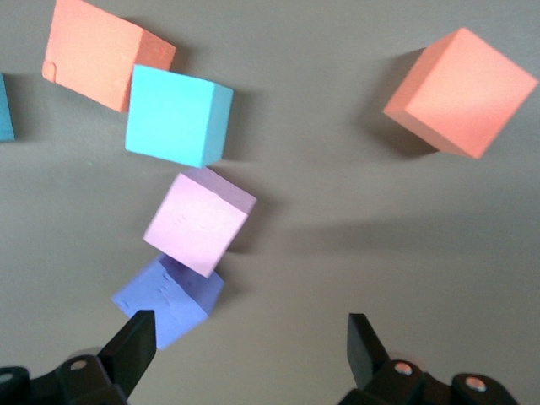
[request] Find a purple block and give the pixel. It may not be in the frame, in which case answer absent.
[reply] (169, 299)
[request] Depth of pixel (118, 220) from the viewer?
[reply] 321 mm
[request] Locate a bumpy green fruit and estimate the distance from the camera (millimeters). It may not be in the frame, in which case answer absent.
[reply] absent
